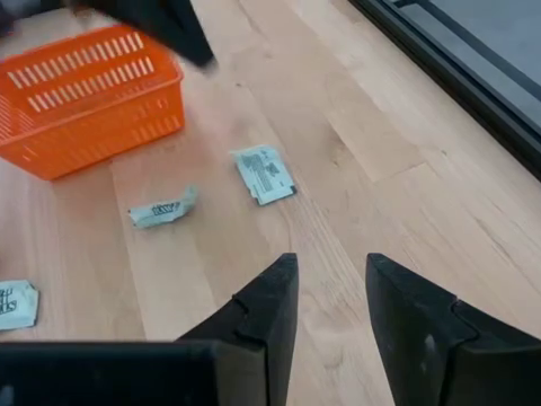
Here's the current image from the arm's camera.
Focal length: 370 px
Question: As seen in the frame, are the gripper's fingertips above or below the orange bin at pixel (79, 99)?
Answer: below

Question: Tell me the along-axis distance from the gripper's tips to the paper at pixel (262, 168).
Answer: 0.191m

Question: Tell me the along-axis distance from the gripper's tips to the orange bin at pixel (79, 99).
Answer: 0.267m

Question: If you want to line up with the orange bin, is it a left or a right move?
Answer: left

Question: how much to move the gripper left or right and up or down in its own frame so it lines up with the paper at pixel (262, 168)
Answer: left: 0.038m; down: 0.021m

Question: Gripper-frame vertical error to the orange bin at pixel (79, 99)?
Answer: up: 0.028m

